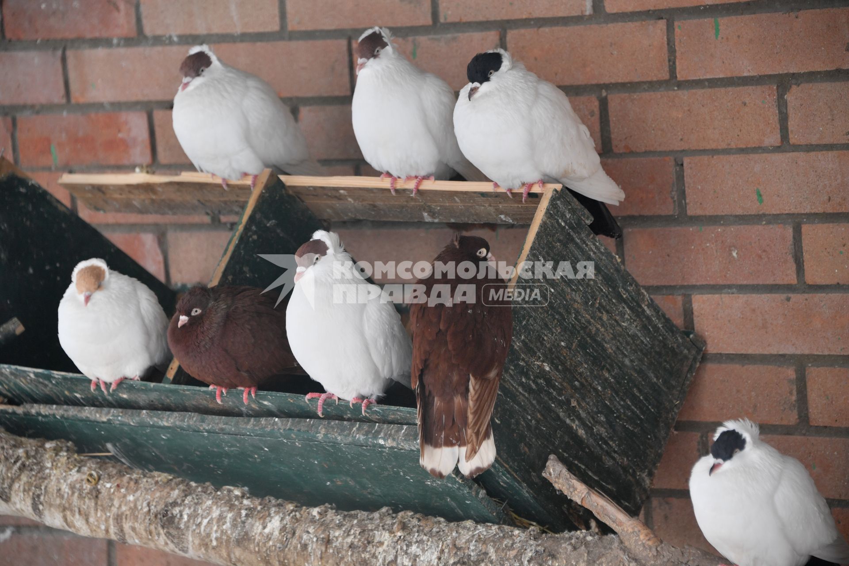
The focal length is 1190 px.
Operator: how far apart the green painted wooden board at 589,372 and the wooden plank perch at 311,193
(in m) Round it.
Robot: 0.5
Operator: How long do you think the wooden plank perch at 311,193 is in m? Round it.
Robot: 0.7
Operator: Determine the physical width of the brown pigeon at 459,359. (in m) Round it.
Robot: 0.1
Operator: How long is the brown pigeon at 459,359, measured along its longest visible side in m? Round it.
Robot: 0.3
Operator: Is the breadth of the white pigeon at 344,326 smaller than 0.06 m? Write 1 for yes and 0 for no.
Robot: 0
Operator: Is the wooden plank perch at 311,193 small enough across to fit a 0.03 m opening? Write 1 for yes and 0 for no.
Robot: 0
